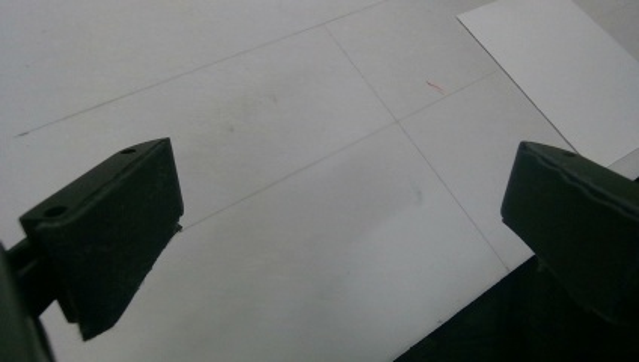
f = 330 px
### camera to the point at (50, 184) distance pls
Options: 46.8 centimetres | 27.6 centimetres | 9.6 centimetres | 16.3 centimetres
16.3 centimetres

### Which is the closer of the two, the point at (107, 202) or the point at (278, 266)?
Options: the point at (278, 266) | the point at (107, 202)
the point at (107, 202)

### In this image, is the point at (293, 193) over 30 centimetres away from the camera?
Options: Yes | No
No

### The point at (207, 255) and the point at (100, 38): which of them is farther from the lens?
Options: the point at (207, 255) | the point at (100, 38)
the point at (100, 38)

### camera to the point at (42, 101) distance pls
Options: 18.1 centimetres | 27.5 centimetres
18.1 centimetres

